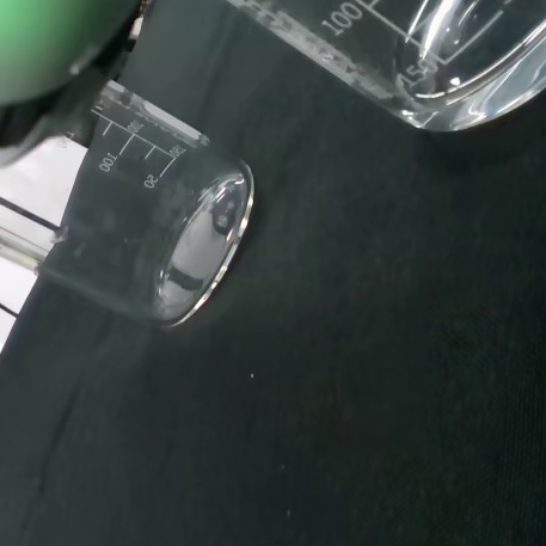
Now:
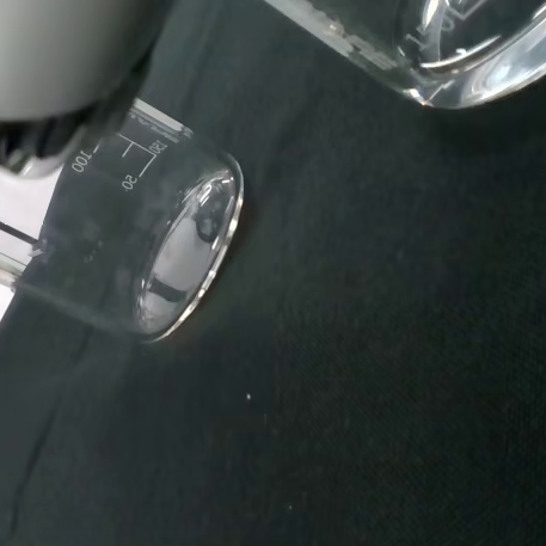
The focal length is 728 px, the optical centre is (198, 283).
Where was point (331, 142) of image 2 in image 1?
[330, 156]
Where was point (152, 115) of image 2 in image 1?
[171, 123]
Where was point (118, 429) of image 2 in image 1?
[138, 404]
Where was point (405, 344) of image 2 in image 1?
[379, 335]
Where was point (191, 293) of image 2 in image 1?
[206, 283]
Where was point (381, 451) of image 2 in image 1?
[356, 421]
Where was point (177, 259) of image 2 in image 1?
[194, 249]
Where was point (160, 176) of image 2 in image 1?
[179, 179]
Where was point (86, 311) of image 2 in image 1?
[111, 298]
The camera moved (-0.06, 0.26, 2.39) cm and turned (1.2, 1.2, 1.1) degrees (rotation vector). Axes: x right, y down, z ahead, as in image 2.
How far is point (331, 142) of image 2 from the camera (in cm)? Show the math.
In image 1: (330, 156)
Lens distortion: small
Corrected for the turn = (330, 156) rotated by (-1.2, -1.2, -1.1) degrees = (312, 170)
Shift in y = 170 − 142 = 28 px
Pixels from centre = 170 − 283 = -113 px
Depth = (focal length × move down − pixels from centre × move ahead) ÷ shift = (728 × 0.26 − (-113) × 2.39) ÷ 28 = (189.28 − (-270.07)) ÷ 28 = 459.35 ÷ 28 = 16.4 cm
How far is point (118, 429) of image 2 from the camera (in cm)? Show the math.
In image 1: (138, 404)
Lens distortion: small
Corrected for the turn = (138, 404) rotated by (-1.2, -1.2, -1.1) degrees = (125, 421)
Shift in y = 421 − 429 = -8 px, too small to triangulate
Depth ≈ 20.5 cm
